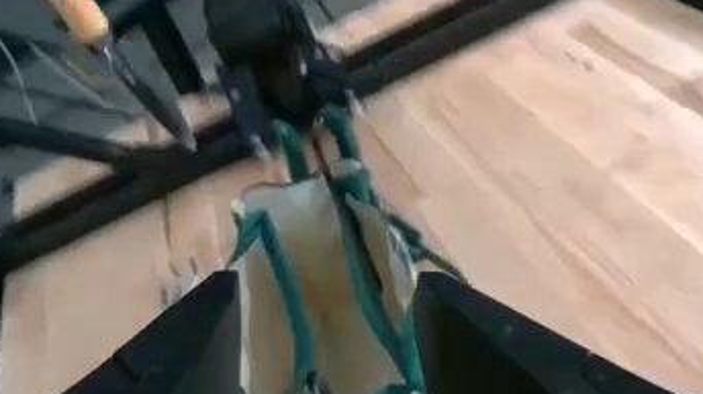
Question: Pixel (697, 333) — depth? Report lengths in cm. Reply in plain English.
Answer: Estimated at 41.6 centimetres.

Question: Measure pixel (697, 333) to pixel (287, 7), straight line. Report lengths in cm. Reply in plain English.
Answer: About 43.1 centimetres, straight-line.

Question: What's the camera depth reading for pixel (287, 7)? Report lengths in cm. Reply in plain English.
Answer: Estimated at 63.0 centimetres.

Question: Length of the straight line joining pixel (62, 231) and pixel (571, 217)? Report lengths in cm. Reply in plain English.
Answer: They're about 50.2 centimetres apart.

